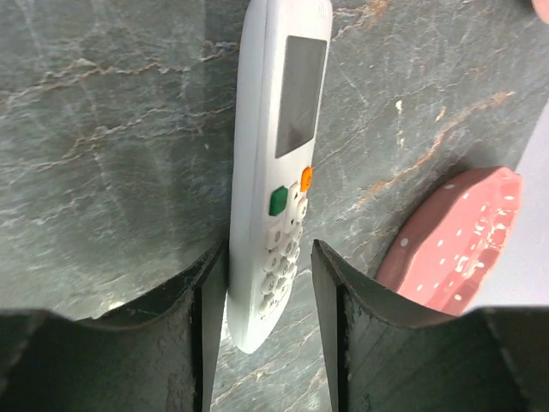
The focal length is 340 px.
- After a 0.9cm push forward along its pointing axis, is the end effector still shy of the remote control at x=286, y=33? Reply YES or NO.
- YES
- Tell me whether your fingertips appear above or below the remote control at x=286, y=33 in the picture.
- below
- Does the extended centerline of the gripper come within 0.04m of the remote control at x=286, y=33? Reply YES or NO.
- NO
